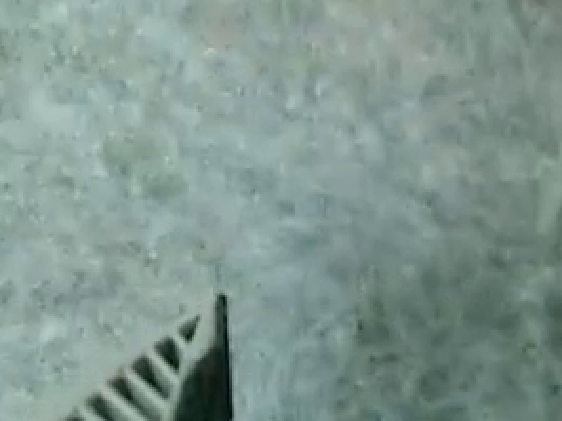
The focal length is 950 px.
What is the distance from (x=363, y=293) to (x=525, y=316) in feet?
0.09

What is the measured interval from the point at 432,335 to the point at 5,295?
0.251 feet

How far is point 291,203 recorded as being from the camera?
170mm

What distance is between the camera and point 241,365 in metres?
0.17

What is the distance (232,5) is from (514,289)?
0.245 feet

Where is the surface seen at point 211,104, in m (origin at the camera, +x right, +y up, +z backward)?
(-0.013, 0.020, -0.176)

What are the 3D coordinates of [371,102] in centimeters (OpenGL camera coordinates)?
(1.7, 2.0, -17.2)

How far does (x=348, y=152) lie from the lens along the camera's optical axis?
0.17m

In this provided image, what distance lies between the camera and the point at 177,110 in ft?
0.58

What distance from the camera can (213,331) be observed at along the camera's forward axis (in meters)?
0.12

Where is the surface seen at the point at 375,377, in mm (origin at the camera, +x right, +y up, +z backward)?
(16, -28, -161)

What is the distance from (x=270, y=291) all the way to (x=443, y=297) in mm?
30

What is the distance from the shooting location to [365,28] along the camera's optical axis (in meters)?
0.18

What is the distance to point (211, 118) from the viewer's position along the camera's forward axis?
0.18m

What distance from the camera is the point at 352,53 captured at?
0.574 ft

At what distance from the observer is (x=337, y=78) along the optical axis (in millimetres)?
174

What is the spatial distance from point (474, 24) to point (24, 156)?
0.286ft
